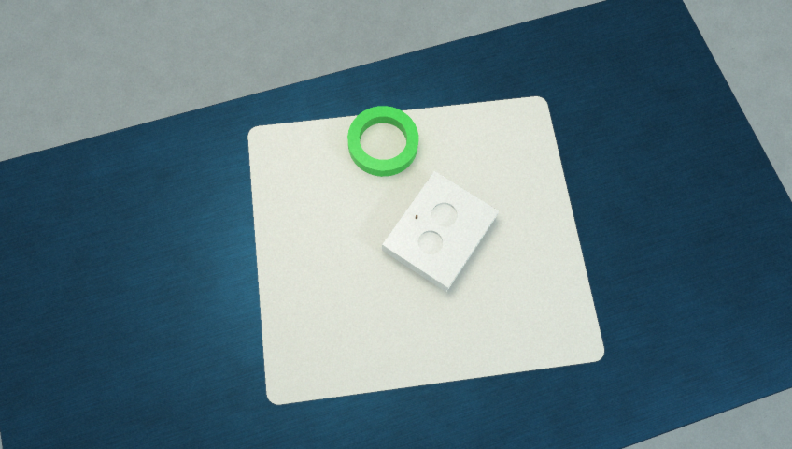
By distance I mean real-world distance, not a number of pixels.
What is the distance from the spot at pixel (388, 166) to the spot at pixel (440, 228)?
13 cm
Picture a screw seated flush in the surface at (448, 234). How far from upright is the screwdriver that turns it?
0 deg
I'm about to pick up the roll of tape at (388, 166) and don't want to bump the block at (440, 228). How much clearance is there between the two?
4 cm
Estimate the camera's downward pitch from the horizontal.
71 deg
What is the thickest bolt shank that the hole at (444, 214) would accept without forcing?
4 cm
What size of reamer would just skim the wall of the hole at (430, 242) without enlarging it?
4 cm
